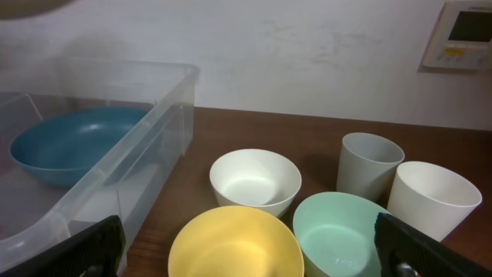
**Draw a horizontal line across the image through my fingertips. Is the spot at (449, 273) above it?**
No

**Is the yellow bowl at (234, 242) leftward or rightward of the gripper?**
Left

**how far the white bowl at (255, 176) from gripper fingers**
28.7cm

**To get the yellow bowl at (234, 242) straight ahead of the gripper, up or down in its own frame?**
Down

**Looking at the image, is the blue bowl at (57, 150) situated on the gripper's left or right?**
Left

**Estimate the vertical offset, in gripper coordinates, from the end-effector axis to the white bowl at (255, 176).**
14.1cm down

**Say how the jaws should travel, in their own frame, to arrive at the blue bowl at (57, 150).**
30.1cm left, 11.2cm down, 27.8cm forward

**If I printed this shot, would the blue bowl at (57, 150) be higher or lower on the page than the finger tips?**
Higher

